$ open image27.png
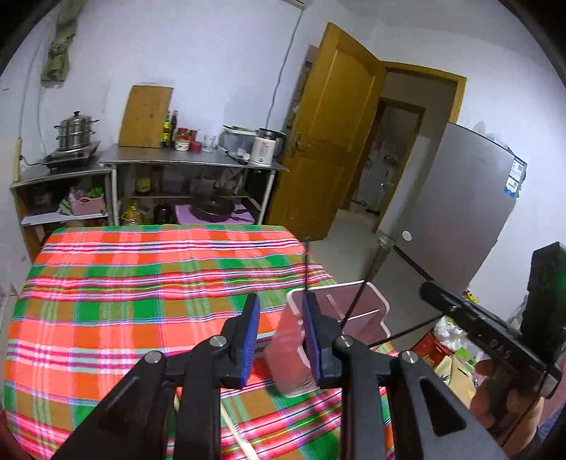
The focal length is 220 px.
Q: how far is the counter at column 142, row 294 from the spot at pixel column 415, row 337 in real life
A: approx. 1.361m
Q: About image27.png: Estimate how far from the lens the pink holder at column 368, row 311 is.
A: approx. 0.308m
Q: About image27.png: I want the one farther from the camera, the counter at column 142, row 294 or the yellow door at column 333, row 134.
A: the yellow door
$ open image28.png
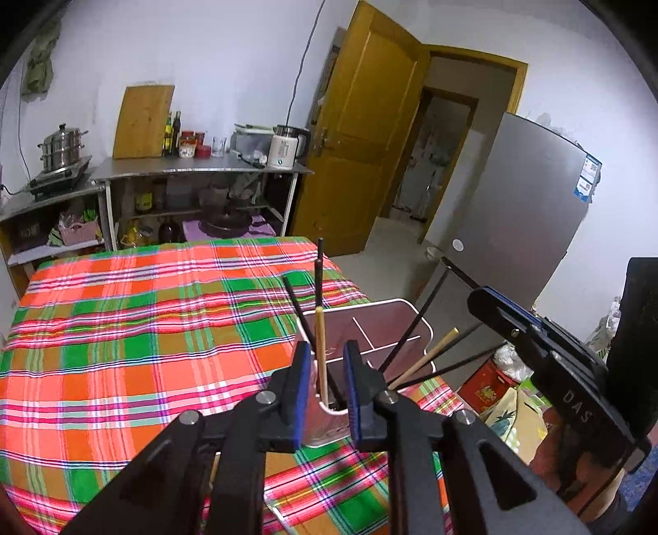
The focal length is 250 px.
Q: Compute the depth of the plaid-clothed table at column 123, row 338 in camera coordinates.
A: approx. 0.275m
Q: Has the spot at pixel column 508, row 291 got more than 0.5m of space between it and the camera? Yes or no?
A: yes
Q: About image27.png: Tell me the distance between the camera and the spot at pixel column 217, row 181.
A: approx. 1.511m
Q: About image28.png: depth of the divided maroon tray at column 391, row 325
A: approx. 0.307m
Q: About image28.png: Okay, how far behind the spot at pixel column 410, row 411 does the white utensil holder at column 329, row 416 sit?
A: approx. 0.127m
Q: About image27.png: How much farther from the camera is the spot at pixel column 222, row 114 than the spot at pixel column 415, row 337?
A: approx. 0.328m
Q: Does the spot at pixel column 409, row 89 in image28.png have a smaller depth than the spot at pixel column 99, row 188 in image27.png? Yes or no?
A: no
